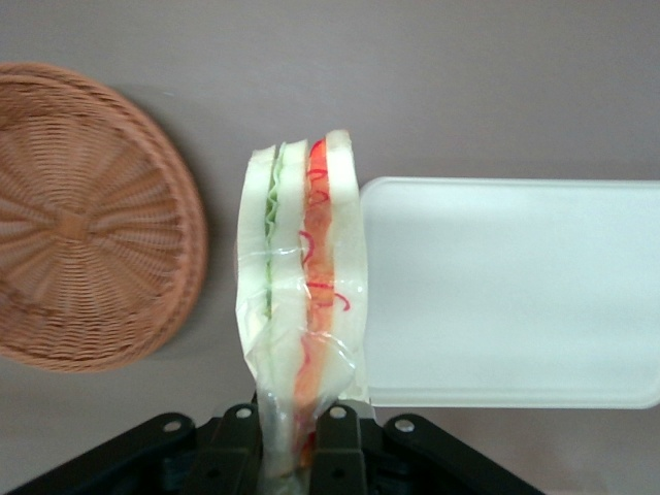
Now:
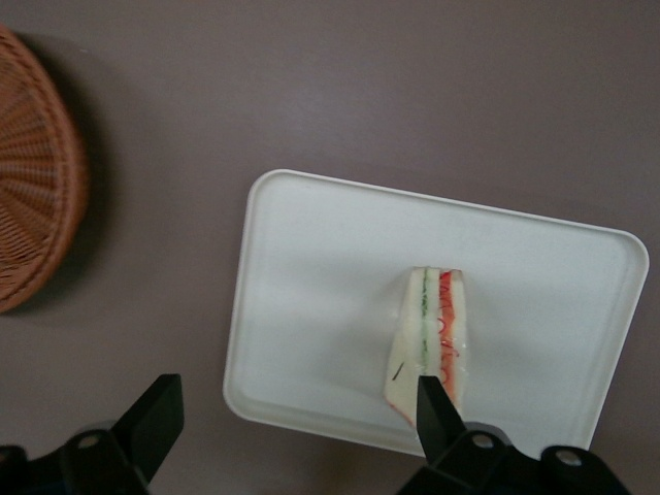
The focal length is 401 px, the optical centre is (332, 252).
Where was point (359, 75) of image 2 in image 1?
[443, 77]
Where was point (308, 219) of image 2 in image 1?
[410, 219]
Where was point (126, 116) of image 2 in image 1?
[221, 150]
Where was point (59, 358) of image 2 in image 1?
[187, 386]
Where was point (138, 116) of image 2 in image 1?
[233, 148]
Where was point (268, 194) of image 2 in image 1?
[370, 202]
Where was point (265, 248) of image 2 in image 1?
[373, 252]
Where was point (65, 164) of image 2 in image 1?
[189, 210]
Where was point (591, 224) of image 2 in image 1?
out of view
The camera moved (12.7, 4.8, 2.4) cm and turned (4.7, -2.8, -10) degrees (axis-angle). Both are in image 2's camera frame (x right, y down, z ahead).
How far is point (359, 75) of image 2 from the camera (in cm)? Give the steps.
In image 1: (443, 77)
Lens distortion: small
Without the rotation = (443, 77) rotated by (-4.7, 2.8, 10) degrees = (486, 135)
Disparity in x = 486 - 359 = 127 px
Pixels from centre = 486 - 332 = 154 px
Depth = (focal length * move right - pixels from centre * move ahead) / disparity = (401 * 12.7 - 154 * 2.4) / 127 = (5092.7 - 369.6) / 127 = 4723.1 / 127 = 37.2 cm
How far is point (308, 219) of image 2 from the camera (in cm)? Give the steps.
In image 1: (410, 219)
Lens distortion: small
Without the rotation = (410, 219) rotated by (-4.7, 2.8, 10) degrees = (432, 268)
Disparity in x = 432 - 308 = 124 px
Pixels from centre = 432 - 332 = 100 px
Depth = (focal length * move right - pixels from centre * move ahead) / disparity = (401 * 12.7 - 100 * 2.4) / 124 = (5092.7 - 240) / 124 = 4852.7 / 124 = 39.1 cm
